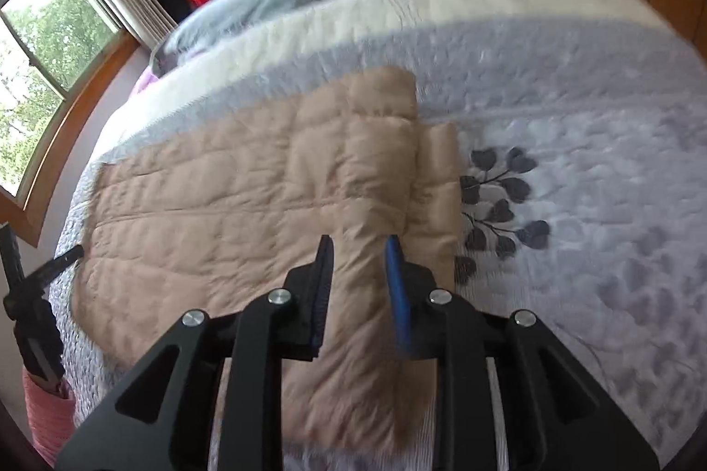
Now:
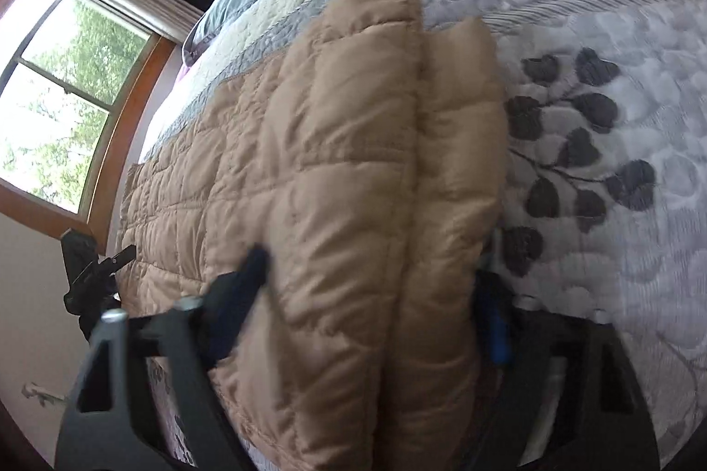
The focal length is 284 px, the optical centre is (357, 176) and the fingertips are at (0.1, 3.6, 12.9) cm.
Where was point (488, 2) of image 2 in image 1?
[456, 101]
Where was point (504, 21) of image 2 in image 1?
[465, 121]
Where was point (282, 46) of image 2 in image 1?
[281, 93]
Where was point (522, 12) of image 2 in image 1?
[479, 116]
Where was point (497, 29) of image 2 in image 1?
[459, 126]
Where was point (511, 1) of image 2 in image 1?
[473, 104]
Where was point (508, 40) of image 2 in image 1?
[465, 135]
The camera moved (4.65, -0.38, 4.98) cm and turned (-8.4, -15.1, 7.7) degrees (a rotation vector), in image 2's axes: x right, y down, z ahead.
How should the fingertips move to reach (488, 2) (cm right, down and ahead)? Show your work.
Same point in image 1: (456, 101)
Lens distortion: too large to triangulate
Estimated depth ≈ 12.5 cm
Right of the camera ≈ 7.4 cm
Down from the camera ≈ -9.8 cm
From the fingertips = (right, down, depth) - fingertips = (7.4, -9.8, 12.5) - (0.1, 3.6, 12.9) = (7.3, -13.4, -0.4) cm
Between the fingers? no
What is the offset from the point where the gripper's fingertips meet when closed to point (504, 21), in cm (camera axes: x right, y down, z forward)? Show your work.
Same point in image 1: (465, 121)
Lens distortion: too large to triangulate
Estimated depth ≈ 11.6 cm
Right of the camera ≈ 7.6 cm
Down from the camera ≈ -8.0 cm
From the fingertips = (right, down, depth) - fingertips = (7.6, -8.0, 11.6) - (0.1, 3.6, 12.9) = (7.5, -11.6, -1.3) cm
Between the fingers? no
